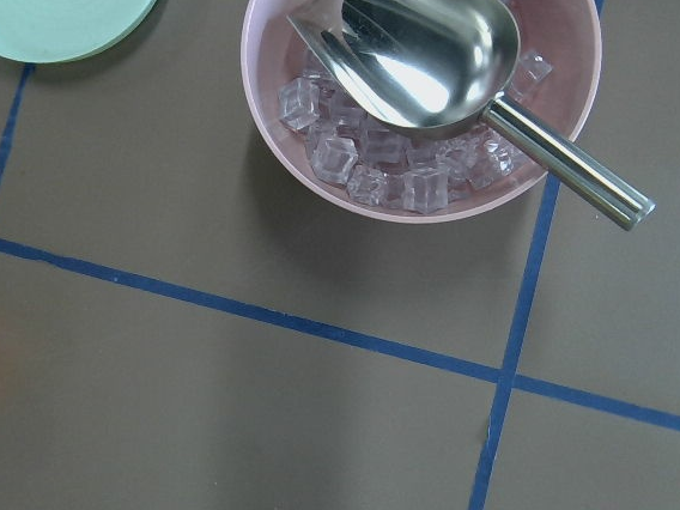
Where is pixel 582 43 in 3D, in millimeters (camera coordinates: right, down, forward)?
(139, -121, 316)

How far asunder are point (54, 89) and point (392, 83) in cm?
26.8

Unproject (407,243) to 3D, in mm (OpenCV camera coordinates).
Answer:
(48, -8, 396)

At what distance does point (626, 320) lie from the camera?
1.265 ft

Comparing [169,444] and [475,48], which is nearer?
[475,48]

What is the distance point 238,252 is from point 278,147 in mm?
115

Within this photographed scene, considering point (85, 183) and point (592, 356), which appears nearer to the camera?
point (592, 356)

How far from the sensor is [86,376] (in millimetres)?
403

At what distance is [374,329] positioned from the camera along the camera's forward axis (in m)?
0.39

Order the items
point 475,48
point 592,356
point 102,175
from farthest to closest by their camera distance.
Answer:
1. point 102,175
2. point 592,356
3. point 475,48

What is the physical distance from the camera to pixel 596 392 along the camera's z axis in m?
0.38

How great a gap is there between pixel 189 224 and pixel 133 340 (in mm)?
94

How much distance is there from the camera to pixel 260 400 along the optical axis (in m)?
0.40

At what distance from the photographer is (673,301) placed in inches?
15.15

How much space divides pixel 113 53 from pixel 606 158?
37.2 centimetres

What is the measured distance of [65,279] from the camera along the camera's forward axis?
0.41 meters

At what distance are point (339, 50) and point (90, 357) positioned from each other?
0.914 ft

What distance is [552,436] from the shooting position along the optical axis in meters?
0.38

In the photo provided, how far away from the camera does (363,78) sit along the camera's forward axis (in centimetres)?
32.1

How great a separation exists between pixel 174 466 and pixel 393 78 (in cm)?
30.4

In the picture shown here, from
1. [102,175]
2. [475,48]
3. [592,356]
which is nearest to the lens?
[475,48]

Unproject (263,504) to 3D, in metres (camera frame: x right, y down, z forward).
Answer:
(-0.053, 0.175, 0.392)
